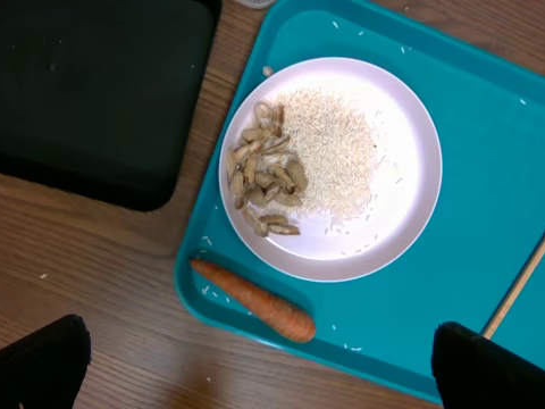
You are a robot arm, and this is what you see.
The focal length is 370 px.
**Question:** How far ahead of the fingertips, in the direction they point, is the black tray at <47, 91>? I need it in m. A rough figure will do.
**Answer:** 0.25m

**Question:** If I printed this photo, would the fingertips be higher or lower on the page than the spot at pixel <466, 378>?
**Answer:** higher

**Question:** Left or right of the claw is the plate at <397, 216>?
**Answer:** right

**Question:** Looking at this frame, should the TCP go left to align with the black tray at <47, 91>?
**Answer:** yes

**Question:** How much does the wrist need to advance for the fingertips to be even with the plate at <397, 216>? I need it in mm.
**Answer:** 220mm

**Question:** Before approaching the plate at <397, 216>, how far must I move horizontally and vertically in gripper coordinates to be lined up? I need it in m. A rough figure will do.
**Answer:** 0.12m to the right, 0.08m down

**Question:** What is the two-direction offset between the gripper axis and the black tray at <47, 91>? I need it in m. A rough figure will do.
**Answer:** 0.18m to the left, 0.02m up

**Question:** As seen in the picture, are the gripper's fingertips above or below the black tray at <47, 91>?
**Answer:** below

